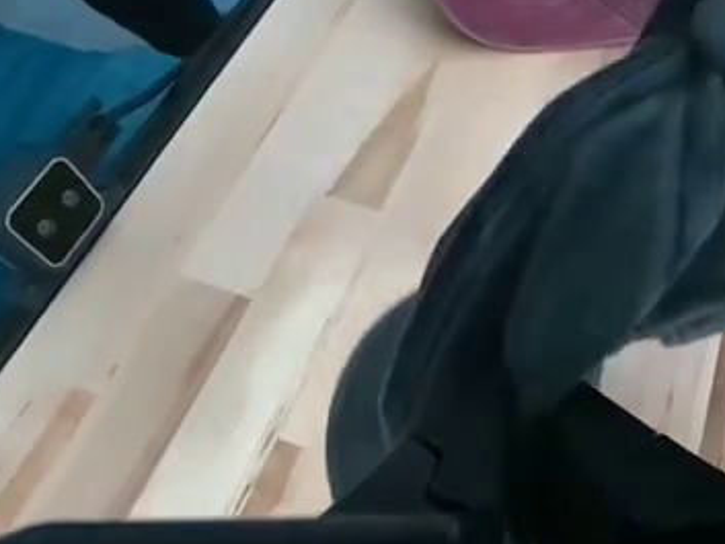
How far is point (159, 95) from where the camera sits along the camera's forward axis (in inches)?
16.14

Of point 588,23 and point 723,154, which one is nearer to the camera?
point 723,154

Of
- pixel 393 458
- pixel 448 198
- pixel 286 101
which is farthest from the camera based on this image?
pixel 286 101

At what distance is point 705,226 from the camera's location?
0.284ft

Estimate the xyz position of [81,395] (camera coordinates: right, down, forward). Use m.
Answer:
(-0.129, 0.057, 0.331)

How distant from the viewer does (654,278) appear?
8.8cm

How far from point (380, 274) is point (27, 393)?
0.573 ft

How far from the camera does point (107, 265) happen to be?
365 millimetres

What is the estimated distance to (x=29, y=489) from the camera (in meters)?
0.312

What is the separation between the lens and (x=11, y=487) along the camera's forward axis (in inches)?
12.36

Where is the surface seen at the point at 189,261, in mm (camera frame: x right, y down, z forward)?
(-87, -5, 359)

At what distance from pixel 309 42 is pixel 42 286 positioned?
0.690 feet

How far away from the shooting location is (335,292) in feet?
1.112

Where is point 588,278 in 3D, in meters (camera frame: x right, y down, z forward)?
(0.032, 0.001, 0.091)

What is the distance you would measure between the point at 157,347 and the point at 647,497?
30.5cm

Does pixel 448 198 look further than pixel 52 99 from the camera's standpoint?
No

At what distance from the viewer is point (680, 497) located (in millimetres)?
58

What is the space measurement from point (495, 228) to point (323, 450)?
0.218 m

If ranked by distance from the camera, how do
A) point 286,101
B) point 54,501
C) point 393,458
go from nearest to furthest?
point 393,458 < point 54,501 < point 286,101

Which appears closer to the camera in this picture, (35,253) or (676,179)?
(676,179)

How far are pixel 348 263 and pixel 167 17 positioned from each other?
0.731m

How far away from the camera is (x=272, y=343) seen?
33.0cm

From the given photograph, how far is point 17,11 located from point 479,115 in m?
1.779
